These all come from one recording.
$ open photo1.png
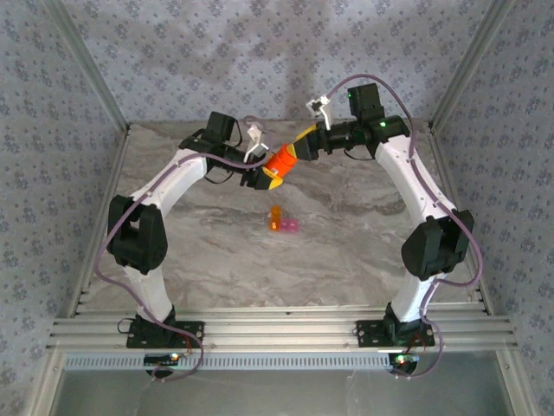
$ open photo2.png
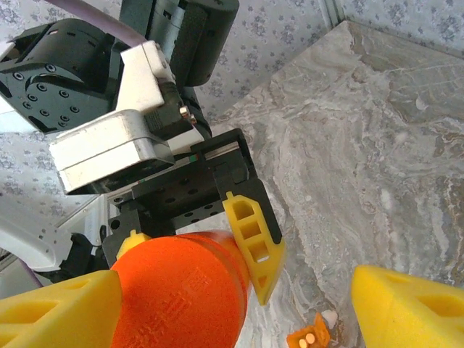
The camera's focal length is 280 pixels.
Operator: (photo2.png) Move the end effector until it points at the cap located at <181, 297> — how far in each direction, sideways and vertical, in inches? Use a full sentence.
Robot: In the wrist camera view, aligning the jaws with the cap located at <181, 297> takes a move of 0.7 in to the left and 0.2 in down.
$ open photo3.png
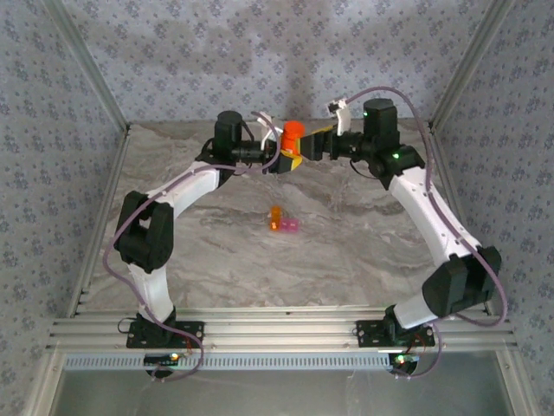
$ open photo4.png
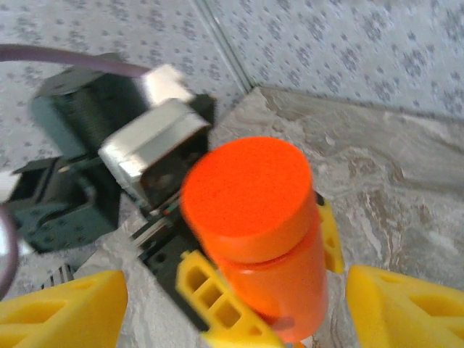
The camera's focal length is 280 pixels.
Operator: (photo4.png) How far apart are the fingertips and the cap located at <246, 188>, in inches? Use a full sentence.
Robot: The distance from the fingertips to the cap located at <246, 188> is 1.2 in.
